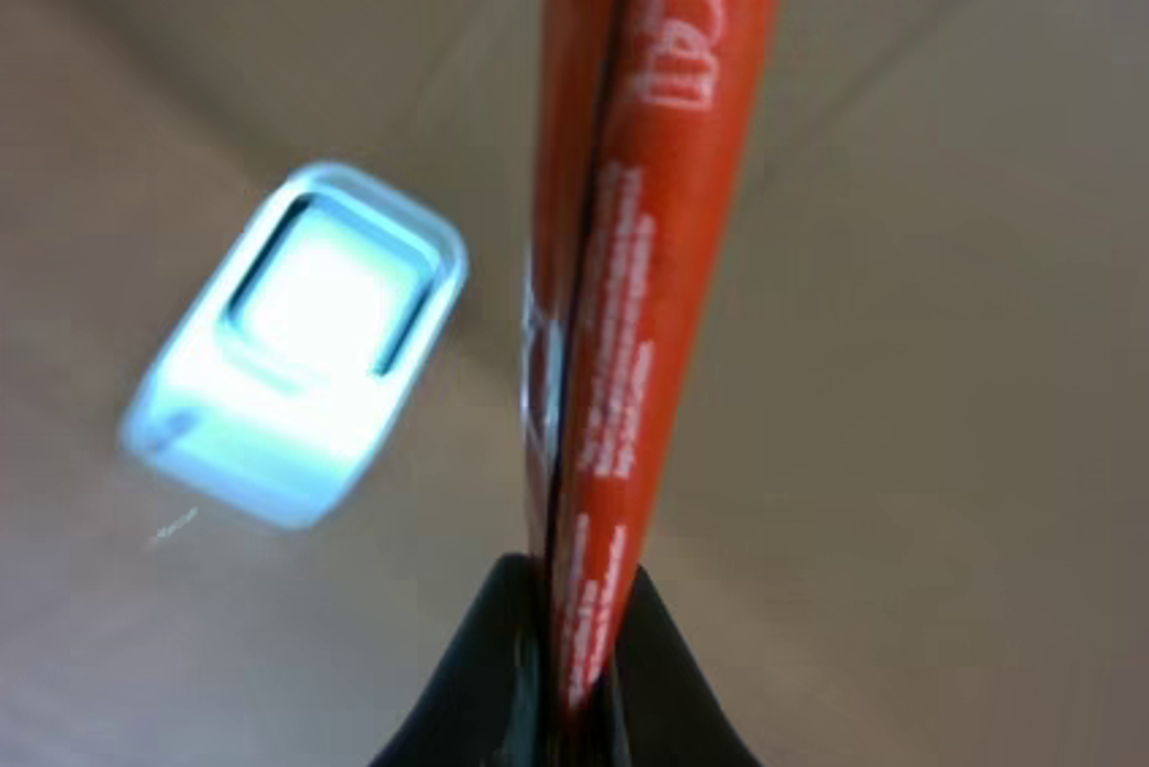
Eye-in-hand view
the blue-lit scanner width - 0.091 metres.
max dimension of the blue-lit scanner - 0.152 metres.
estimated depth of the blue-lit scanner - 0.349 metres.
